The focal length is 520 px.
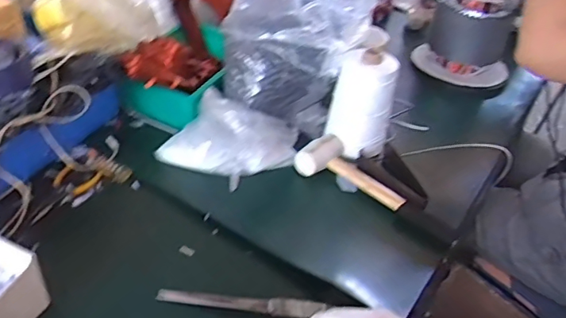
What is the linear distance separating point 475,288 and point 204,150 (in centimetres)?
65.2

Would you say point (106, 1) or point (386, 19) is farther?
point (386, 19)

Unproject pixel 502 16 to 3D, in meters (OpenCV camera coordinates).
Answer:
(0.434, -0.281, 1.025)

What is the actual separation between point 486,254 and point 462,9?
0.512 metres

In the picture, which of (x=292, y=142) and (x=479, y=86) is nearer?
(x=292, y=142)

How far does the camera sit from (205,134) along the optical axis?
2.678ft

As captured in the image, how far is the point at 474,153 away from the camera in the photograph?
0.926m

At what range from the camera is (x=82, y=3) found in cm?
92.5

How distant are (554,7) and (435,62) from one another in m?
0.372

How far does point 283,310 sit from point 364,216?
247 millimetres

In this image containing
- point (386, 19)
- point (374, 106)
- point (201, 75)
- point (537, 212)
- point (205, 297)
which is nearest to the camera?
point (205, 297)

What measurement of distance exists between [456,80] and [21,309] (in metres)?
0.913

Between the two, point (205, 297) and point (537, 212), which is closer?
point (205, 297)

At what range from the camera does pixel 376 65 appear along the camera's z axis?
0.783 meters

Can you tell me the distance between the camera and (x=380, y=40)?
2.912ft

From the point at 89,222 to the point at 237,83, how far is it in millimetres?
302

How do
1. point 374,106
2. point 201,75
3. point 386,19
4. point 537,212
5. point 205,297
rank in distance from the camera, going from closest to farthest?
point 205,297, point 374,106, point 201,75, point 537,212, point 386,19

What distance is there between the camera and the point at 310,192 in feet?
2.667

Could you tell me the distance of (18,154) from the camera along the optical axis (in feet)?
2.457

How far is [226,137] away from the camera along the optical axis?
79.6cm

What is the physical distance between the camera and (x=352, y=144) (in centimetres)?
84.0

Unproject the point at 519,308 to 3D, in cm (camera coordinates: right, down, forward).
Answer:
(48.4, 30.4, 106.0)

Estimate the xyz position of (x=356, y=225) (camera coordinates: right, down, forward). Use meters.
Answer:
(0.113, 0.102, 0.799)
